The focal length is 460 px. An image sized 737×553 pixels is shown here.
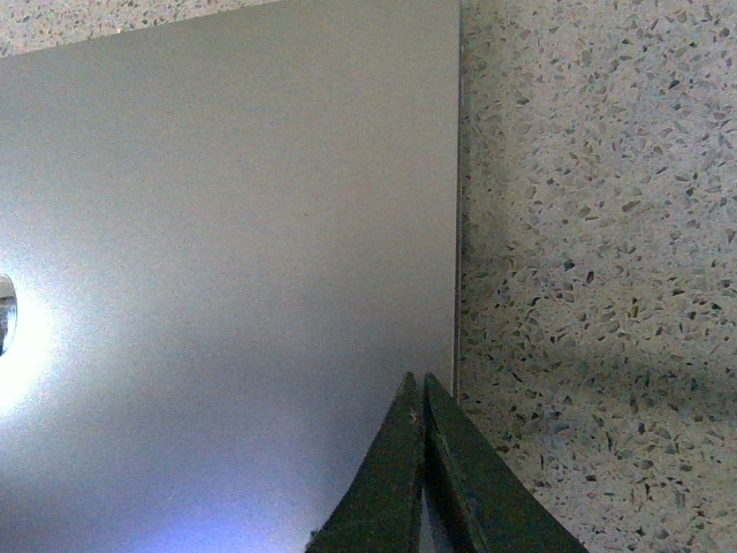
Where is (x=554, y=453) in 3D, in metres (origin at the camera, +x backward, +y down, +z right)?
(-0.118, 0.044, 0.048)

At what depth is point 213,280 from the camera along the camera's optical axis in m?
0.126

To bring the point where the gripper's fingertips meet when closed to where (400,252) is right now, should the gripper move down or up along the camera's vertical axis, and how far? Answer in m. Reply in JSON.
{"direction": "up", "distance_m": 0.030}

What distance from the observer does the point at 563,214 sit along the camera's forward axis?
124mm

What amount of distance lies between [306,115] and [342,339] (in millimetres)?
64

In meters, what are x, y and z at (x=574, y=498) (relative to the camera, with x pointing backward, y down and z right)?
(-0.115, 0.055, 0.052)

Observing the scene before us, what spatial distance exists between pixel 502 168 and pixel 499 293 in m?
0.035

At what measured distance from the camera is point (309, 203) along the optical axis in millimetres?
125

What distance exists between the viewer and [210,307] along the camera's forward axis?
0.410 feet

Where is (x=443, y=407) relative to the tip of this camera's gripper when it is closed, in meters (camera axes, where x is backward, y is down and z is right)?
(0.014, 0.001, 0.006)

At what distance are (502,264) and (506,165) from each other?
2.8 centimetres

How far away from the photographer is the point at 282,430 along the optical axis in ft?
0.373

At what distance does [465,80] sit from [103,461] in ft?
0.488

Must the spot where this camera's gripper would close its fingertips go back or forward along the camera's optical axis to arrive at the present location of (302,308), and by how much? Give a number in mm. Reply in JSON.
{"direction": "forward", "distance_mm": 19}

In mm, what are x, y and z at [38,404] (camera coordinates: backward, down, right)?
(-132, 36, -96)

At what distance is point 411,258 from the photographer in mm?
120

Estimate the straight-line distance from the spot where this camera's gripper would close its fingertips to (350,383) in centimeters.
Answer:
1.9

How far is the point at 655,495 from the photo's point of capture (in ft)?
0.362

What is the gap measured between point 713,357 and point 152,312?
146 millimetres

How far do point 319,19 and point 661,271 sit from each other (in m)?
0.119

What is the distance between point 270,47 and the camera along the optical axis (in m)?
0.138

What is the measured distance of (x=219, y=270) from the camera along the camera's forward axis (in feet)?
0.414
